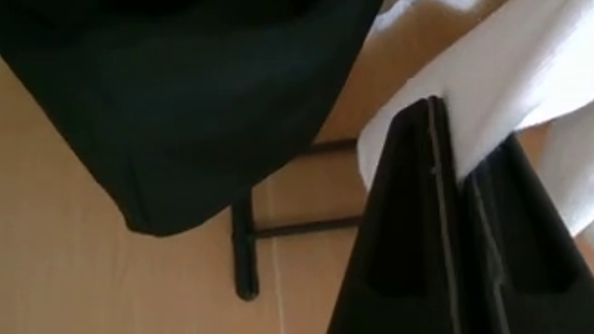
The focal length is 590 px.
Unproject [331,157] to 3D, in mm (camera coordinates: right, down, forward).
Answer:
(75, -24, 1239)

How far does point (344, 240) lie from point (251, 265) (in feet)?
0.61

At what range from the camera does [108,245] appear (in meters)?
1.27

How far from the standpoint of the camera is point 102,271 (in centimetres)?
125.2

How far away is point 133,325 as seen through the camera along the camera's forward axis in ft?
3.95

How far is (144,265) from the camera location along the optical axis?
123.9 cm

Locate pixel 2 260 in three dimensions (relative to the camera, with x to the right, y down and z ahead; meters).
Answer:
(-0.574, 0.183, 1.299)

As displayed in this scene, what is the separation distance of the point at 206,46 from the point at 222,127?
97mm

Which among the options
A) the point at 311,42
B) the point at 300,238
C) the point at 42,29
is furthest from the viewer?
the point at 300,238

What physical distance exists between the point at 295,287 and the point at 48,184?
1.868ft

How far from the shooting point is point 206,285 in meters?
1.20

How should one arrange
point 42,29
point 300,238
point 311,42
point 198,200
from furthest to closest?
point 300,238, point 198,200, point 311,42, point 42,29

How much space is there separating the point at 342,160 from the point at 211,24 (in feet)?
3.04

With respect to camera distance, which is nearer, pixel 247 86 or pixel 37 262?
pixel 247 86

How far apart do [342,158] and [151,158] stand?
0.84 m

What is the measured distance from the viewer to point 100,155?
1.302 feet

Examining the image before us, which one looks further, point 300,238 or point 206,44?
point 300,238

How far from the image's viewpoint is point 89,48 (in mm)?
298

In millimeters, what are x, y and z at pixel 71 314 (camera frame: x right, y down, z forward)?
(-422, 281, 1235)

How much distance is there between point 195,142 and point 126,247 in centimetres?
89.4

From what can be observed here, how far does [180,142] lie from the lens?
0.41 metres

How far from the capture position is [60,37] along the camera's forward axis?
0.29 meters
